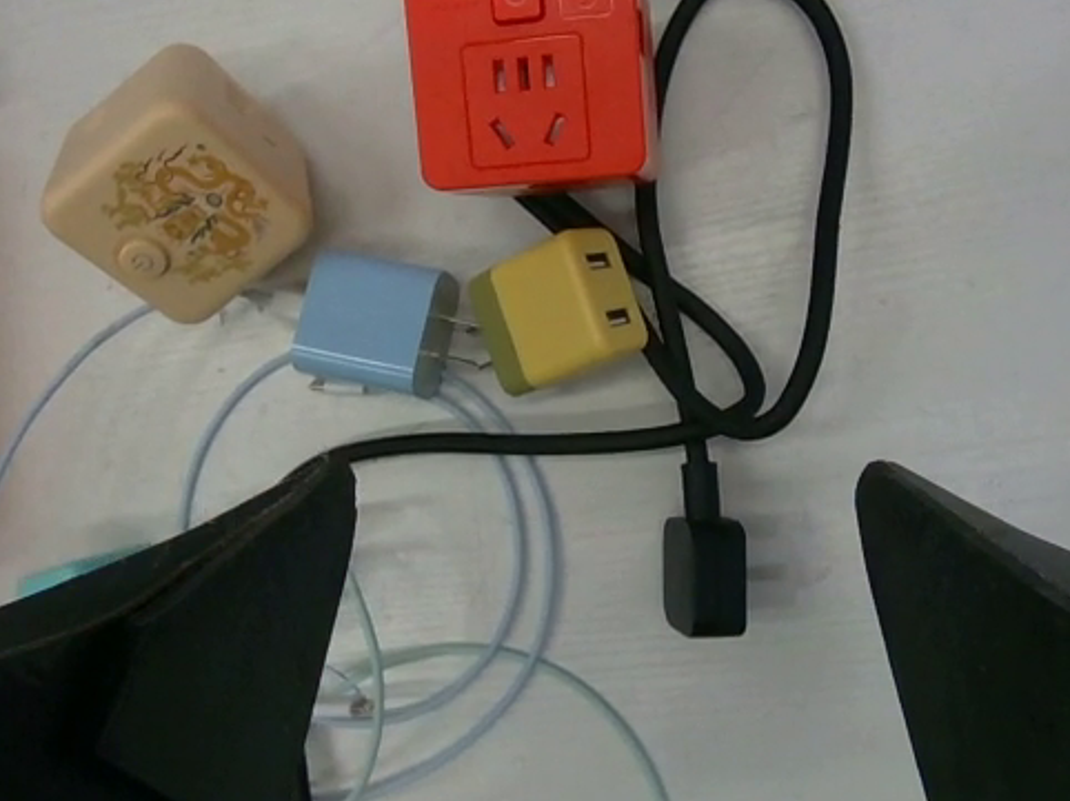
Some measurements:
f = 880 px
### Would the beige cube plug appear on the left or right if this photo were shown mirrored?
Right

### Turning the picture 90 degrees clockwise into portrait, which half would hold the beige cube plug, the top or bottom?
Top

